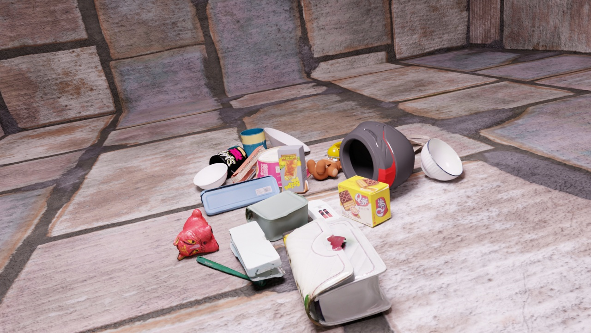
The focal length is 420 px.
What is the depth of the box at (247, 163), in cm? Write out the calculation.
Edge pixels: (265, 148), (234, 183)
Real size ≈ 14.7 cm
Size in pixels = √((265 - 234)² + (183 - 148)²) = 47 px
Distance from the camera = focal length × real size / size in pixels = 420 × 14.7 / 47 = 131.4 cm
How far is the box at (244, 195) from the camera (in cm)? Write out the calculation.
Edge pixels: (202, 204), (277, 185)
Real size ≈ 21.0 cm
Size in pixels = √((277 - 202)² + (204 - 185)²) = 77 px
Distance from the camera = focal length × real size / size in pixels = 420 × 21.0 / 77 = 114.5 cm
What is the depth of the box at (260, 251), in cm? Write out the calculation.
Edge pixels: (239, 225), (271, 278)
Real size ≈ 12.4 cm
Size in pixels = √((271 - 239)² + (278 - 225)²) = 62 px
Distance from the camera = focal length × real size / size in pixels = 420 × 12.4 / 62 = 84.0 cm
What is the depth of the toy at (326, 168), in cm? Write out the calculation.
Edge pixels: (307, 170), (341, 167)
Real size ≈ 10.0 cm
Size in pixels = √((341 - 307)² + (170 - 167)²) = 34 px
Distance from the camera = focal length × real size / size in pixels = 420 × 10.0 / 34 = 123.5 cm
